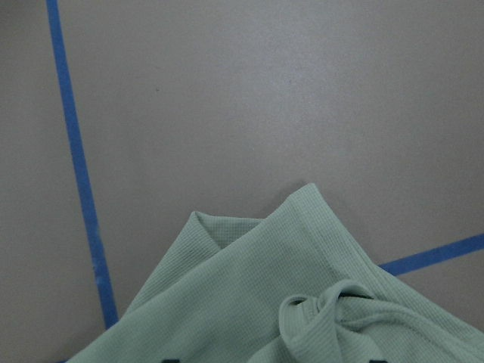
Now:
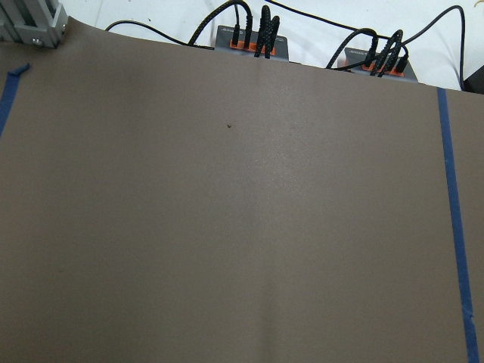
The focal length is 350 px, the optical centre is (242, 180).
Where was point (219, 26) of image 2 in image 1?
out of view
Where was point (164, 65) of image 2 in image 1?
out of view
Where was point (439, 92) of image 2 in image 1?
out of view
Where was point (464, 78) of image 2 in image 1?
out of view
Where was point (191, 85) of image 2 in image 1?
out of view
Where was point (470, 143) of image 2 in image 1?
out of view
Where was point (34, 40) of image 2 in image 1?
out of view
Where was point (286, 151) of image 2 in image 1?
out of view
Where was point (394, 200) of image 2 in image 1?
out of view
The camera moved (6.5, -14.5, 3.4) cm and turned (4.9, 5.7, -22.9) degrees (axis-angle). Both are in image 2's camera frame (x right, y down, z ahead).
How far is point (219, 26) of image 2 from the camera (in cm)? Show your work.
Match in image 1: out of view, so can't triangulate
Depth by eye ≈ 45.7 cm
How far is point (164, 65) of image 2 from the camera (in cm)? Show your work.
Match in image 1: out of view, so can't triangulate
Depth by eye ≈ 32.4 cm
